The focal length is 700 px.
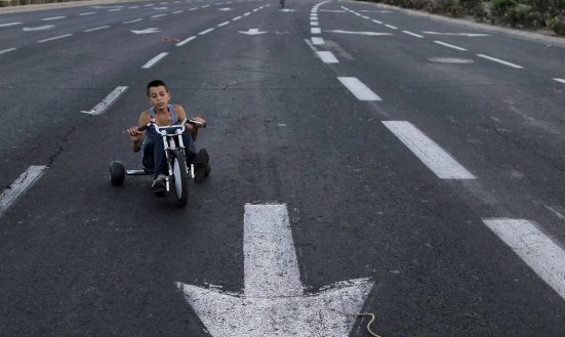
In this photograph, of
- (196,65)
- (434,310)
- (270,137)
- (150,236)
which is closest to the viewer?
(434,310)

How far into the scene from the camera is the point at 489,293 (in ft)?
12.7

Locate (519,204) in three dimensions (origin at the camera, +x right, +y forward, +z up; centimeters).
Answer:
(185, 548, -28)

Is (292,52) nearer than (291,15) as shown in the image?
Yes

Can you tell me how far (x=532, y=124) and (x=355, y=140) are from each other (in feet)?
8.47

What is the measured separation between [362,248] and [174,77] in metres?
8.43

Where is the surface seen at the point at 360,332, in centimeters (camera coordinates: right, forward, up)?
(39, 344, -82)

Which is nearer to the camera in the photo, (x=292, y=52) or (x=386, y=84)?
(x=386, y=84)

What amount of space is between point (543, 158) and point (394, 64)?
791cm

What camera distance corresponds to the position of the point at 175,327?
347cm

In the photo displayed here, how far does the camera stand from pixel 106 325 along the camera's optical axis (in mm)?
3473

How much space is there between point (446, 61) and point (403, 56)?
1157 mm

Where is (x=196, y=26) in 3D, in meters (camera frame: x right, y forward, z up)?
(-3.19, 26.28, 5.26)

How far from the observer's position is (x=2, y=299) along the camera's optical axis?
3732 mm

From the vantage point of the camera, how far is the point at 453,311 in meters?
3.67

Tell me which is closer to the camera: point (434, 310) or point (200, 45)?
point (434, 310)

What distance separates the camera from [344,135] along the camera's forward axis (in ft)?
25.7

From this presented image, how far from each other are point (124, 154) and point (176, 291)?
332 centimetres

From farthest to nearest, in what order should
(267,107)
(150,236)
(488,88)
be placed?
(488,88), (267,107), (150,236)

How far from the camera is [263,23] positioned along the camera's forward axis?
1140 inches

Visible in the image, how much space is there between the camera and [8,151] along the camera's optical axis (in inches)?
276

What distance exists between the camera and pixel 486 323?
3548mm

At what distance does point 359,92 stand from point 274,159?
4.36 metres
